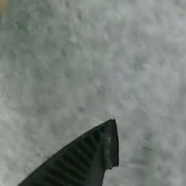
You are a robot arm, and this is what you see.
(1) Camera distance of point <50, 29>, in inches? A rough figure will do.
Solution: Around 6 inches.
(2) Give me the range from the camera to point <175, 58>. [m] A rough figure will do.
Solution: Somewhere near 0.13 meters.
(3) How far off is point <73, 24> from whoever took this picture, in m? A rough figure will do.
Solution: Around 0.15 meters.
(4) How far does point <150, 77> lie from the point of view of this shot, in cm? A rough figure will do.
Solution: I'd say 14 centimeters.
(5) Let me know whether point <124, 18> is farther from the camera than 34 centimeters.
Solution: nope
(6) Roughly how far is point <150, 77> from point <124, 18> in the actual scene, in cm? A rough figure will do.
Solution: About 3 centimeters.
